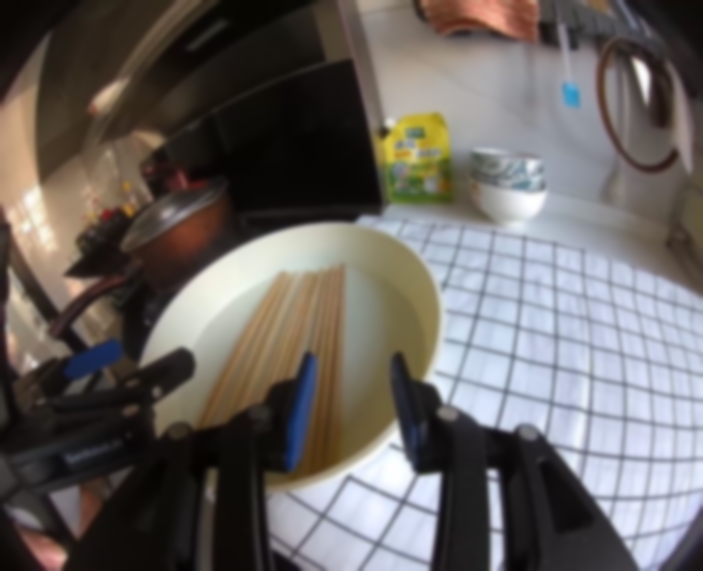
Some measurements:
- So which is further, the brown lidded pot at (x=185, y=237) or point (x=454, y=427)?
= brown lidded pot at (x=185, y=237)
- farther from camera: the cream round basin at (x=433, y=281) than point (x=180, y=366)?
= Yes.
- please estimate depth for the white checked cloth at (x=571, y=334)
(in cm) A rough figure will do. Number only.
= 21
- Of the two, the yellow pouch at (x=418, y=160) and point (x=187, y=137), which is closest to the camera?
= yellow pouch at (x=418, y=160)
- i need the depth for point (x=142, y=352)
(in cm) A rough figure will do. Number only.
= 34
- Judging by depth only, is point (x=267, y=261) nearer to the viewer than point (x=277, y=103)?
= Yes.
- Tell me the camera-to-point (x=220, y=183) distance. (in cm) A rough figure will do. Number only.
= 31
